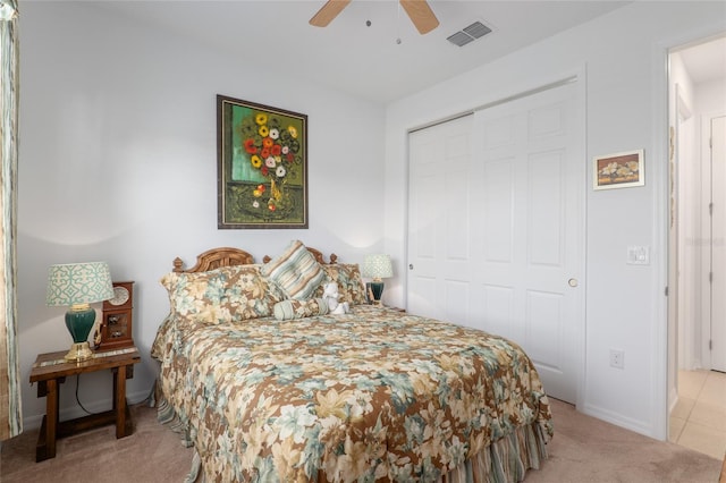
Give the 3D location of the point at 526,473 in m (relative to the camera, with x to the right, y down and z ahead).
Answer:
(0.87, 1.23, 1.93)

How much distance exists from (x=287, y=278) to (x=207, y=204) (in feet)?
3.05

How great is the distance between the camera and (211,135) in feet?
9.93

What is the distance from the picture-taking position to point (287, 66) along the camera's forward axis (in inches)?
131

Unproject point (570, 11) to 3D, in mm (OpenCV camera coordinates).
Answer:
(1446, -1604, 2545)

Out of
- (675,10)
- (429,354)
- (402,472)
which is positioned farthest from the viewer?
(675,10)

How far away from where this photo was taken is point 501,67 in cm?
317

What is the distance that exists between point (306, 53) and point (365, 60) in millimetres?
522

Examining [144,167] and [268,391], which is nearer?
[268,391]

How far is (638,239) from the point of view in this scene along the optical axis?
2420 millimetres

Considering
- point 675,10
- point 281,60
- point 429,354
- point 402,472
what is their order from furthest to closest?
point 281,60 → point 675,10 → point 429,354 → point 402,472

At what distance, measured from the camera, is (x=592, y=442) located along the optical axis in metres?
2.24

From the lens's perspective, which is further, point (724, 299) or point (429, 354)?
point (724, 299)

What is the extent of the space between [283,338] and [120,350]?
1167 millimetres

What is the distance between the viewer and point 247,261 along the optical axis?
10.4 ft

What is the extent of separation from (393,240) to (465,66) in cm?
192

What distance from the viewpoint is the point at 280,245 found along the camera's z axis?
3422mm

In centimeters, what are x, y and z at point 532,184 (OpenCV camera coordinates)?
(141, -48, 303)

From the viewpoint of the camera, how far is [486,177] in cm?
335

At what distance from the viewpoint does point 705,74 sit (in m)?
3.38

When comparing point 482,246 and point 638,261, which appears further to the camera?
point 482,246

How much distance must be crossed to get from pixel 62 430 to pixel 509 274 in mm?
3363

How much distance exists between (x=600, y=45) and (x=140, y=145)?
11.2 feet
